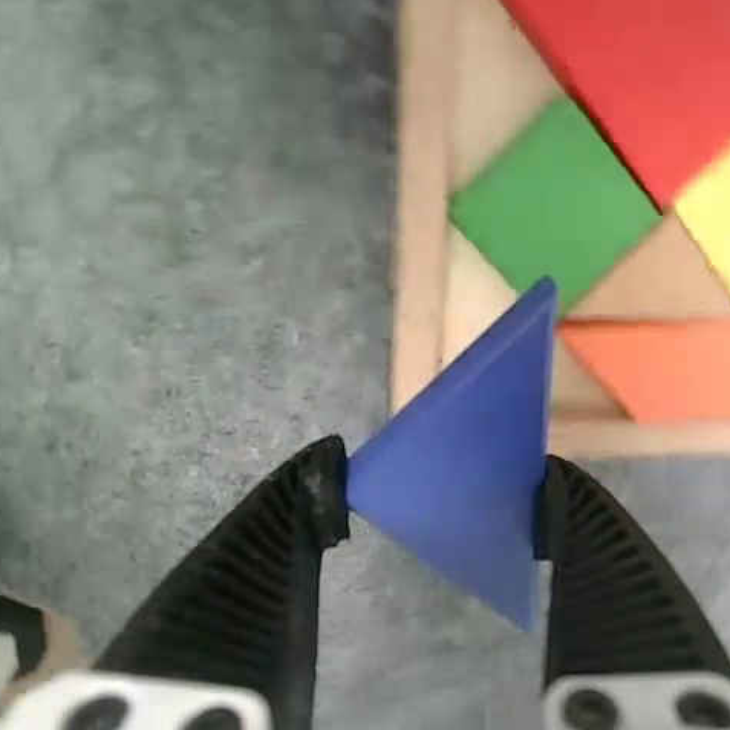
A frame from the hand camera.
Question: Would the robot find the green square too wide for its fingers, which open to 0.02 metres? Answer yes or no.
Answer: Yes

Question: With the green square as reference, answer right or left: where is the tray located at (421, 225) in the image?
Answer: Left

